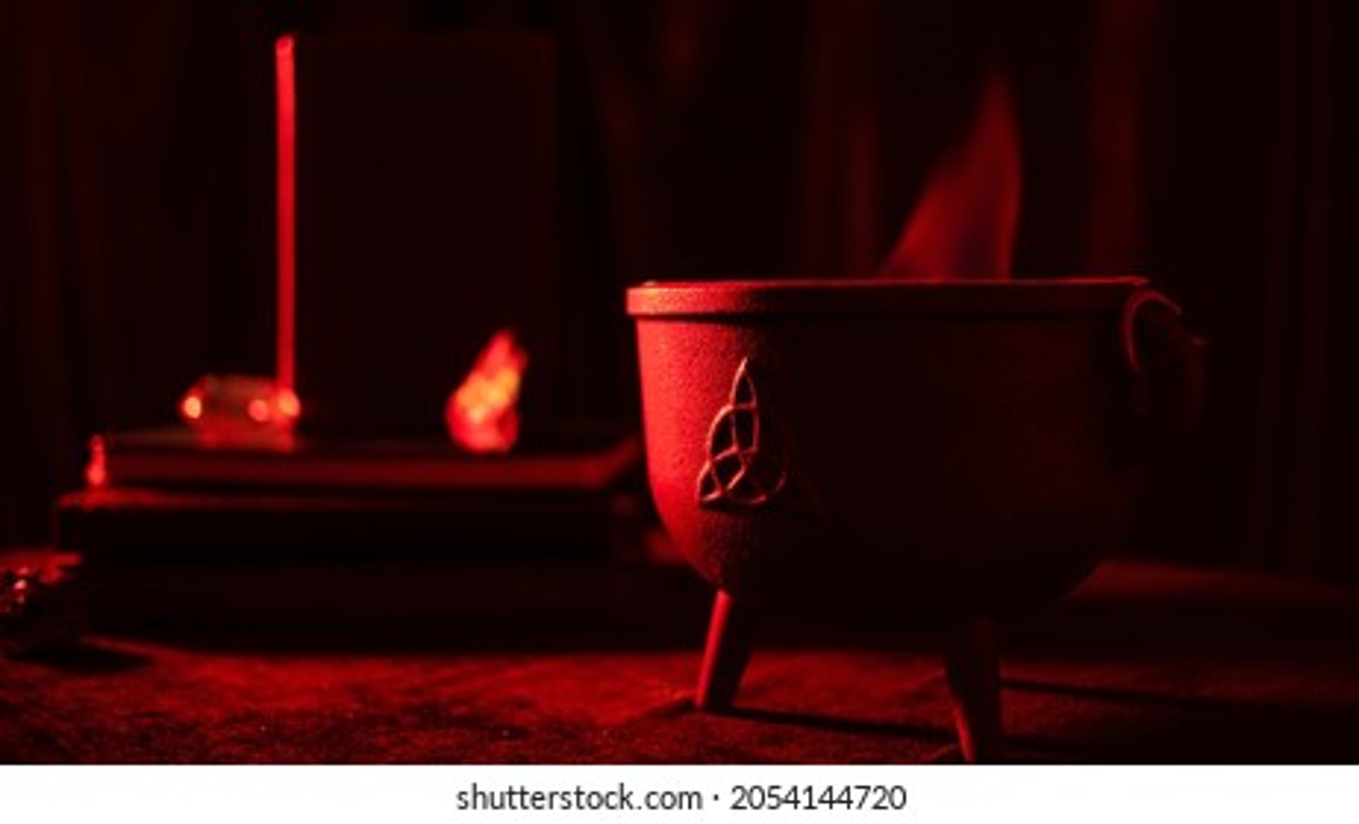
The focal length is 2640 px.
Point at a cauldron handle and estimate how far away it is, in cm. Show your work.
Position in the image: (1163, 366)
Edge pixels: (1148, 286), (1175, 439)
Apparent size = sqrt((1175 - 1148)**2 + (439 - 286)**2) = 155 px
Actual size ~ 4.6 cm
Depth = focal length * actual size / apparent size = 2640 * 4.6 / 155 = 78.3 cm
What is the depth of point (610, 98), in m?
1.14
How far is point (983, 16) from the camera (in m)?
1.09
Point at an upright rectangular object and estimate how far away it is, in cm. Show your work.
Position in the image: (419, 222)
Edge pixels: (392, 437), (445, 36)
Apparent size = sqrt((445 - 392)**2 + (437 - 36)**2) = 404 px
Actual size ~ 15.4 cm
Depth = focal length * actual size / apparent size = 2640 * 15.4 / 404 = 100.6 cm
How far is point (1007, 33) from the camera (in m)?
1.08
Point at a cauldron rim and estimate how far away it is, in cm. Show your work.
Position in the image: (875, 298)
Edge pixels: (628, 298), (1145, 281)
Apparent size = sqrt((1145 - 628)**2 + (298 - 281)**2) = 517 px
Actual size ~ 15.0 cm
Depth = focal length * actual size / apparent size = 2640 * 15.0 / 517 = 76.6 cm
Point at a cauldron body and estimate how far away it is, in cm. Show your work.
Position in the image: (889, 437)
Edge pixels: (648, 437), (1131, 437)
Apparent size = 1131 - 648 = 483 px
Actual size ~ 14.1 cm
Depth = focal length * actual size / apparent size = 2640 * 14.1 / 483 = 77.1 cm
